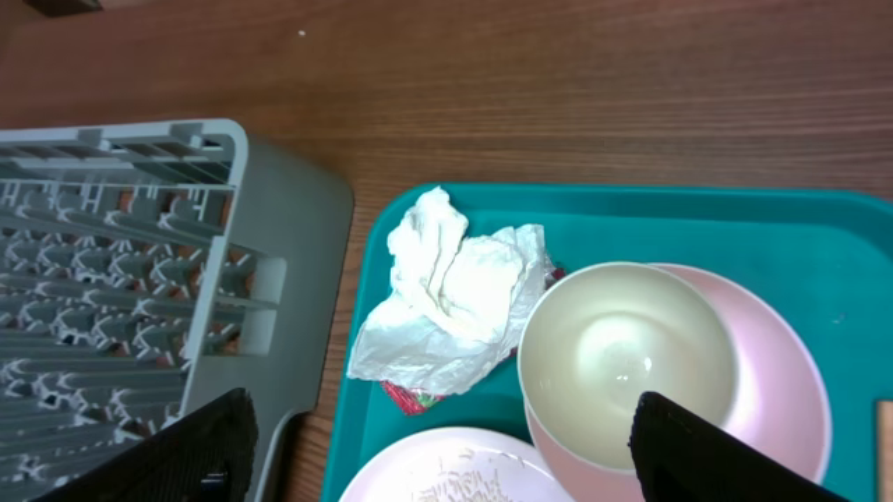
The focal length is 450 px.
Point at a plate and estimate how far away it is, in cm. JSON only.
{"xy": [779, 420], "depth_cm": 18.5}
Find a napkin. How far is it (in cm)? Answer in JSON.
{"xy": [438, 333], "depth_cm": 26.9}
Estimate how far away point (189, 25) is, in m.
0.468
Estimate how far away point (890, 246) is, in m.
0.217
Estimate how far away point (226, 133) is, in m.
0.264
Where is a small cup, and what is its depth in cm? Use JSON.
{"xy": [624, 336], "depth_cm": 23.5}
